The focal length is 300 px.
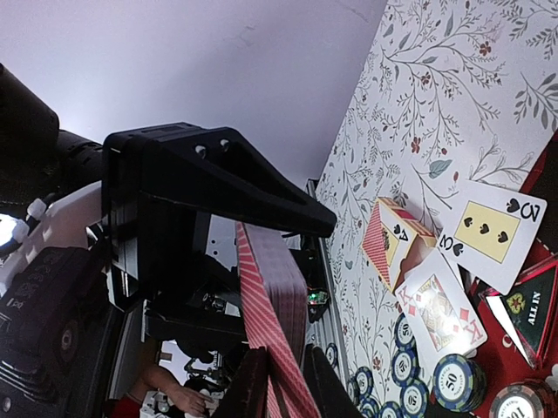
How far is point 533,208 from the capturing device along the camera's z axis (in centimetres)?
13.8

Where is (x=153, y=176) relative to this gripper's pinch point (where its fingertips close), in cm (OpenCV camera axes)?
(-4.9, -6.4, 1.2)

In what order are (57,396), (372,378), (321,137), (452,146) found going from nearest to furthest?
(57,396) → (452,146) → (372,378) → (321,137)

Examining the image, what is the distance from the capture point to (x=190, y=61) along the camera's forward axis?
0.491m

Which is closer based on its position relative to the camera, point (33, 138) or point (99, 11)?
point (33, 138)

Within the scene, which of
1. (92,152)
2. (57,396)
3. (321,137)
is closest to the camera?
(57,396)

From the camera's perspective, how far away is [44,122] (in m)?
0.123

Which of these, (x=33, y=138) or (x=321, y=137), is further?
(x=321, y=137)

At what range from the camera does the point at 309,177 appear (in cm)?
68.1

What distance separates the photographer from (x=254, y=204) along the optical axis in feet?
0.365

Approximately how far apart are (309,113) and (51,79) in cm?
56.5

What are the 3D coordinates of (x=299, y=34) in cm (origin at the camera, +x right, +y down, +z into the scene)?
(3.4, -30.9, 46.9)

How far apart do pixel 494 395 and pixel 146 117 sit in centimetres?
67.4

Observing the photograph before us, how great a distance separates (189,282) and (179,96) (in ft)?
1.566

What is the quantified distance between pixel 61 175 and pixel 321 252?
437mm

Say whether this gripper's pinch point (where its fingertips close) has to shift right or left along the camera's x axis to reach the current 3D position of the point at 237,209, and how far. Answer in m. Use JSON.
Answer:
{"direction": "left", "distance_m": 0.018}

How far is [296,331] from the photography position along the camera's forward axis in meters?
0.087

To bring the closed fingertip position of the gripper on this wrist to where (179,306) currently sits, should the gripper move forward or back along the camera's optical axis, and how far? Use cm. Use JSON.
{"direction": "forward", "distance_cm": 5.2}

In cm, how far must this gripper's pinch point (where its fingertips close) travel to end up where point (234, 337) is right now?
5.4

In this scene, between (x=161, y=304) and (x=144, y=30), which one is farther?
(x=144, y=30)

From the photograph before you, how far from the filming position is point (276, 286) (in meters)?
0.082

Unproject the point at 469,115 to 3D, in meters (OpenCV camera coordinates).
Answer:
(0.160, -0.078, 0.209)

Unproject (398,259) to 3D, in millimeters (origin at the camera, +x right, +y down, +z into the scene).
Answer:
(107, 48, 251)

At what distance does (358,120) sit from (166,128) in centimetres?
36.6

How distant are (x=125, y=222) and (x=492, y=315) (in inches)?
8.81

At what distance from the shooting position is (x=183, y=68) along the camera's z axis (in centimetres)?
49.8

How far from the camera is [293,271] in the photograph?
0.090 meters
